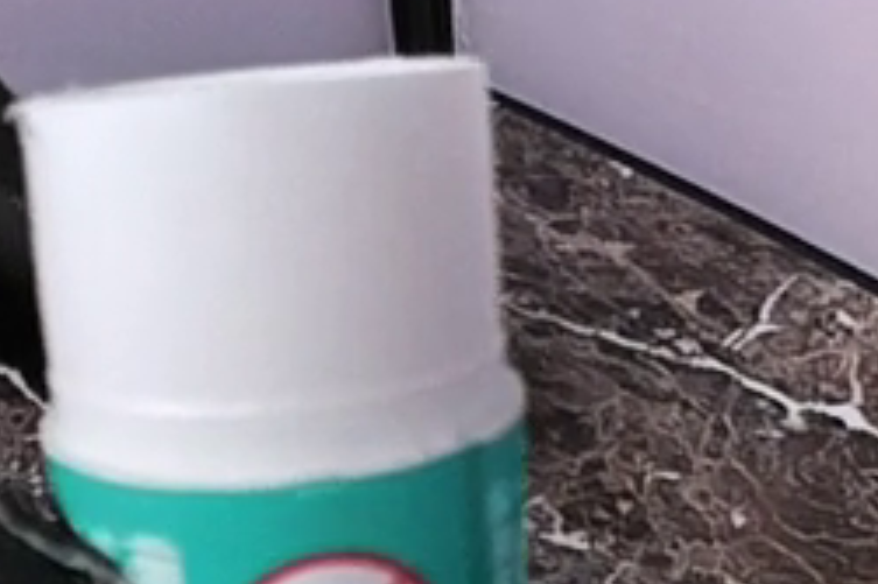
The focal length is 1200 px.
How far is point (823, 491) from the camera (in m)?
0.483
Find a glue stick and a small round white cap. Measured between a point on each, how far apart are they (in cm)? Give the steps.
Glue stick: at (285, 389), depth ≈ 5.0 cm
Small round white cap: at (260, 243), depth ≈ 4.9 cm
Gap in the image plane ≈ 0.6 cm
Depth gap = 5.0 − 4.9 = 0.1 cm
Total distance = √(gap in the image plane² + depth gap²) = √(0.6² + 0.1²) = 0.6 cm
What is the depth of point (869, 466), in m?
0.490
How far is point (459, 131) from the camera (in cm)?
5.3
